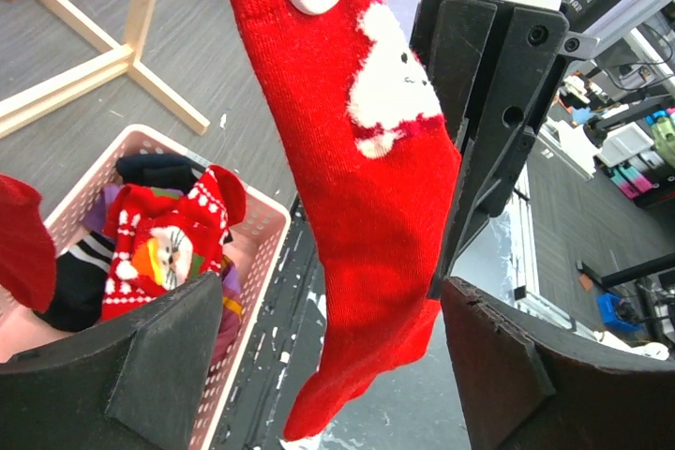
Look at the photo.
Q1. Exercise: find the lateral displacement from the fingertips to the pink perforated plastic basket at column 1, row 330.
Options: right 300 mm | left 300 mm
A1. left 300 mm

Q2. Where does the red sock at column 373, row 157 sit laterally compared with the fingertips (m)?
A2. right 0.014 m

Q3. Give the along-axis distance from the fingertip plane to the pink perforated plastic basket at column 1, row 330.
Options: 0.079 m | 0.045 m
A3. 0.079 m

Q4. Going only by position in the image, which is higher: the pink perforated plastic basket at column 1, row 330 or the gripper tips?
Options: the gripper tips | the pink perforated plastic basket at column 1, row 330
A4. the gripper tips

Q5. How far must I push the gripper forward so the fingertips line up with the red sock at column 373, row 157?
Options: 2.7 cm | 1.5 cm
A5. 1.5 cm

